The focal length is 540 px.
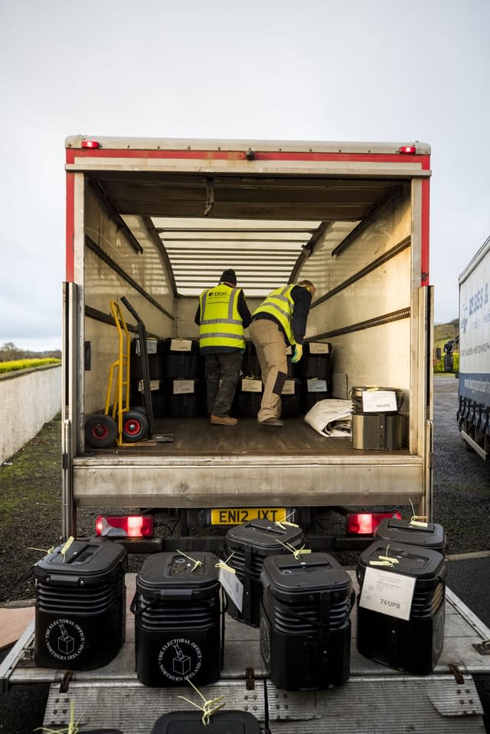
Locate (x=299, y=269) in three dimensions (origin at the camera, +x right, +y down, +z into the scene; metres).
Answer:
(0.81, -1.44, 7.97)

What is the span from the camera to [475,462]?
845 cm

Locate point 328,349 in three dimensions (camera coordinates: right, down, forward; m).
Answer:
(0.98, -0.20, 6.32)

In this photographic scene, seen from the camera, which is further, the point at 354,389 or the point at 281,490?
the point at 354,389

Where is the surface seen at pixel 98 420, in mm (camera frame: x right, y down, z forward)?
(-968, 351, 3572)

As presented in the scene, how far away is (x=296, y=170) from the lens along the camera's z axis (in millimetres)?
3236

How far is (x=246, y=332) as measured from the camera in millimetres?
8578

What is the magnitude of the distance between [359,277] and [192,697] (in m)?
3.92

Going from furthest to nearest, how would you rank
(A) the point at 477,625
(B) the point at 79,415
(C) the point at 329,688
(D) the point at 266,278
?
(D) the point at 266,278
(B) the point at 79,415
(A) the point at 477,625
(C) the point at 329,688

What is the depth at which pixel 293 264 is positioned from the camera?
8.02m

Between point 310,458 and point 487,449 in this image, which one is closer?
point 310,458

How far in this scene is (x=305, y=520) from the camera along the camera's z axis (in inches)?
124

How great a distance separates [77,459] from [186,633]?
1203 millimetres

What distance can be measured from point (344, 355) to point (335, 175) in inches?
113

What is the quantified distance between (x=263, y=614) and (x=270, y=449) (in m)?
1.21

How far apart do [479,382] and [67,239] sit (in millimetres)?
5839

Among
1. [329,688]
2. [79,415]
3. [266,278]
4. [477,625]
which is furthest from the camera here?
[266,278]

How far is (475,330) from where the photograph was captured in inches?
298

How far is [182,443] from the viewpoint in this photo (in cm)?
403

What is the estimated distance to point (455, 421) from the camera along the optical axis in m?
13.1

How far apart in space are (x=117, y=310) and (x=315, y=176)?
5.95 ft

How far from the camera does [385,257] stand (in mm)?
4211

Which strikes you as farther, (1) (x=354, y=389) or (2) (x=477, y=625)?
(1) (x=354, y=389)
